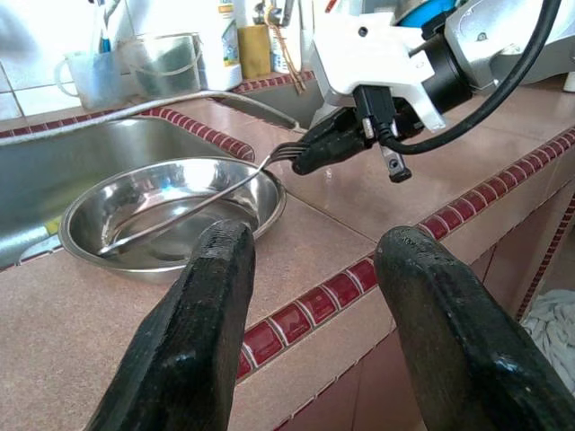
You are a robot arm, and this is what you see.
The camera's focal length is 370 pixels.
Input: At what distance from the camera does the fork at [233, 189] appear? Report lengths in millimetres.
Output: 276 mm
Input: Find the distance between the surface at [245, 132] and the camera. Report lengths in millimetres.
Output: 447 mm
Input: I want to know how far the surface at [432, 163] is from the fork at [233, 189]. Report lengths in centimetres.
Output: 20.3 cm
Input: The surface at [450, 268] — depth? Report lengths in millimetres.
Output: 74 mm
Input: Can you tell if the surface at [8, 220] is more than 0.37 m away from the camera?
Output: Yes
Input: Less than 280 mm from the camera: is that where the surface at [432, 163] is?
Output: No
